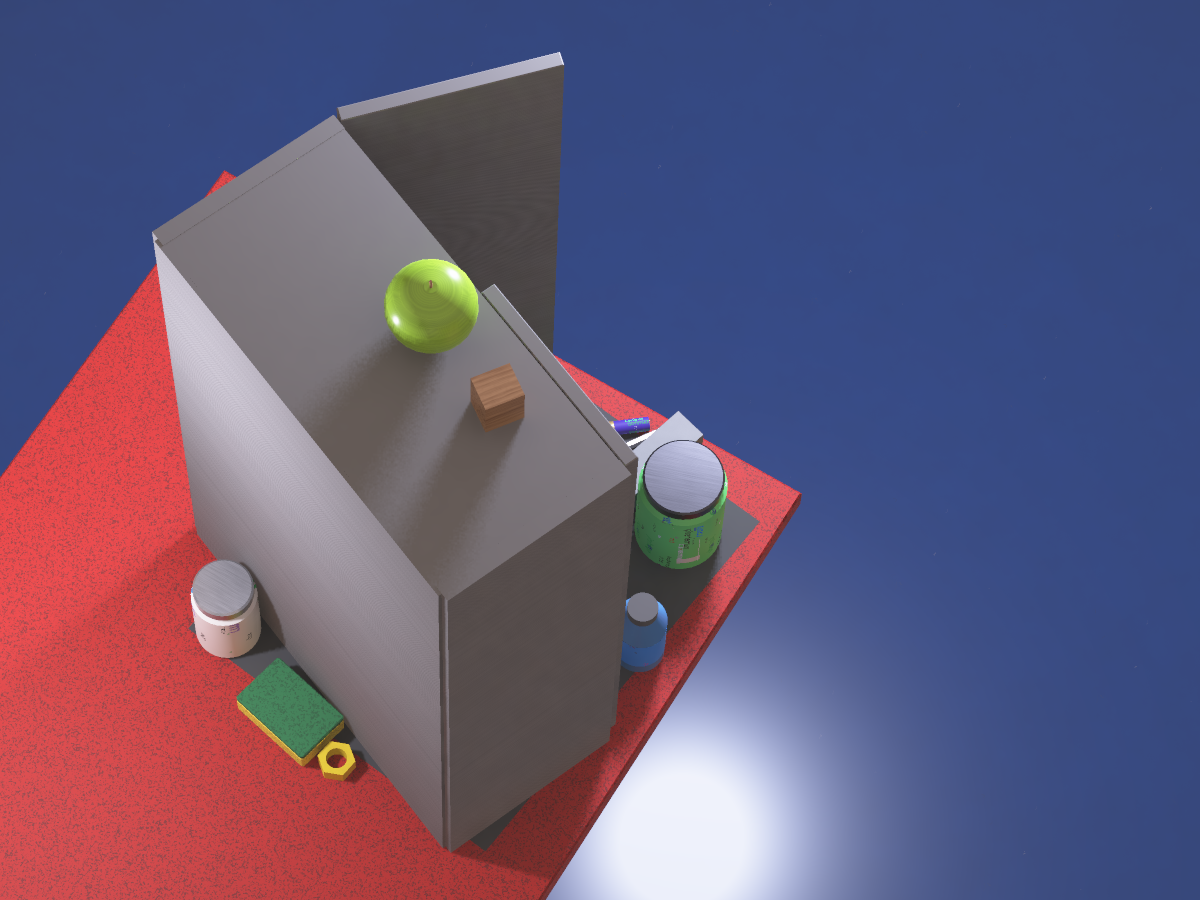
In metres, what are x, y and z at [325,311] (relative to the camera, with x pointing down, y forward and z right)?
(-0.118, 3.695, -0.233)

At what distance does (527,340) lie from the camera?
3689 mm

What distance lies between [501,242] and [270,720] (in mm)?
521

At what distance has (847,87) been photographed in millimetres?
5434

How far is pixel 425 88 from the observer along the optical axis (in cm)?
378.6

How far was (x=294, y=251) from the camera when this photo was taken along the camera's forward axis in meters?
3.718

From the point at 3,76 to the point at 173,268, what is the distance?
176.0 centimetres

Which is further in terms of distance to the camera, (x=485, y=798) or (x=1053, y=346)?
(x=1053, y=346)

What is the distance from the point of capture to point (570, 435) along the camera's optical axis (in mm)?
3654

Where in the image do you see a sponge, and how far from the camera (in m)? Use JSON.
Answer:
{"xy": [290, 711], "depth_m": 4.197}

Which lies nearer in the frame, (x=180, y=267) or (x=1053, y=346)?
(x=180, y=267)

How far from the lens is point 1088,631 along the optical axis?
5143 millimetres

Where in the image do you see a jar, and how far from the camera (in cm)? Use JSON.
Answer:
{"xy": [225, 608], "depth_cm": 415.1}

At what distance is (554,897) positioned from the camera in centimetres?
499.0

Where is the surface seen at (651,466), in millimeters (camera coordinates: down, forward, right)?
(16, 4198, 50)

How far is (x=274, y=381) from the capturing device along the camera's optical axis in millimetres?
3667

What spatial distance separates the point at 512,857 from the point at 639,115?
1.483 metres

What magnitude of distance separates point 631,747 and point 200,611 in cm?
43.8
